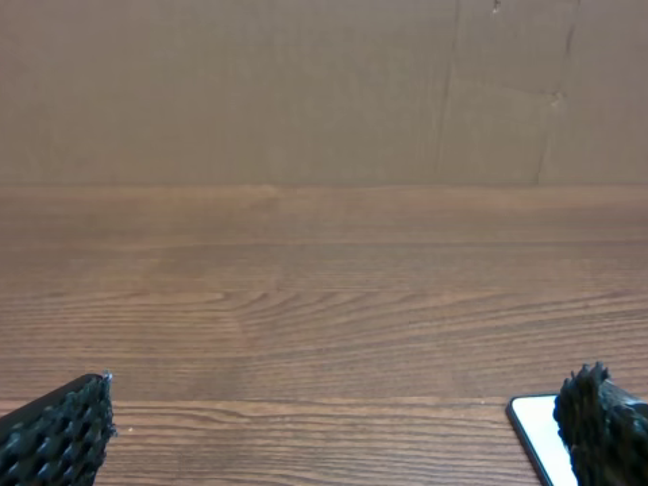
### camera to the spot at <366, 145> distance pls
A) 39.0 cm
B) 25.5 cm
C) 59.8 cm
C)

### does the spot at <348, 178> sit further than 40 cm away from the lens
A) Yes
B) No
A)

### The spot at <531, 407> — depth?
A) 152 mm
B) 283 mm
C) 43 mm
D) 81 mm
B)

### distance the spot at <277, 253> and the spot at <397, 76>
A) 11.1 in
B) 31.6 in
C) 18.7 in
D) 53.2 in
A)

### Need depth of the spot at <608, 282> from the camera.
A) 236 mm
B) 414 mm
B)

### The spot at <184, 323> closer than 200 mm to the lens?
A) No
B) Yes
A)

